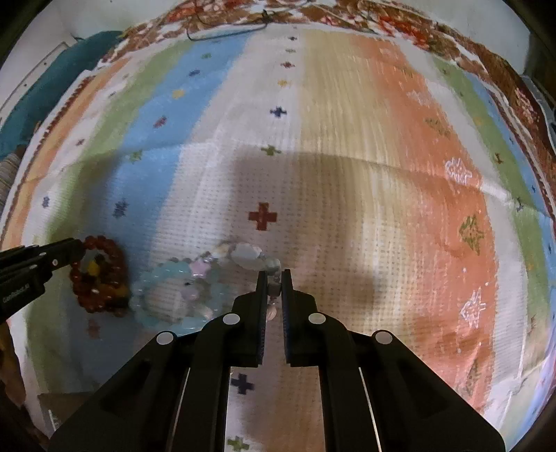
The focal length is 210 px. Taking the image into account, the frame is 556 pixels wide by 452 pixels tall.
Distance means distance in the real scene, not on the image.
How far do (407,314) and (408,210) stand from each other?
79 mm

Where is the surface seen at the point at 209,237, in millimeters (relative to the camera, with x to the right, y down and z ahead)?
(-47, 7, 145)

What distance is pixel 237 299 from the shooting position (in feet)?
0.313

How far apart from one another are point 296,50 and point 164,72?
0.739 feet

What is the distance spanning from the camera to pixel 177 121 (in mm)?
197

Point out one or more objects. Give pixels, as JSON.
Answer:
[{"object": "pale bead bracelet", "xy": [181, 282]}, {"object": "red bracelet", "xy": [101, 278]}]

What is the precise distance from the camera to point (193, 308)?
0.127m

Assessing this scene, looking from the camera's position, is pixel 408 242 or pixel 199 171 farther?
pixel 199 171

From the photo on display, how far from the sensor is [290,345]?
0.069m

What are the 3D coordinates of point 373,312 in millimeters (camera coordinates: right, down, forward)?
(62, 55, 122)

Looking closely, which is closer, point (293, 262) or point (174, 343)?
point (174, 343)

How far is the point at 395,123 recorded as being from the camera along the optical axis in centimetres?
18.2

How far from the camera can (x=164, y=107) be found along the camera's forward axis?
21.2cm

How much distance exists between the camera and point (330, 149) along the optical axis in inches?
6.58

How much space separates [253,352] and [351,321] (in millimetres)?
79

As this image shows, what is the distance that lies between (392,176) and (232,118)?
157mm

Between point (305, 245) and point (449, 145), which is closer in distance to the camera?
point (305, 245)

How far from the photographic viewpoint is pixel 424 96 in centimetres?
21.1
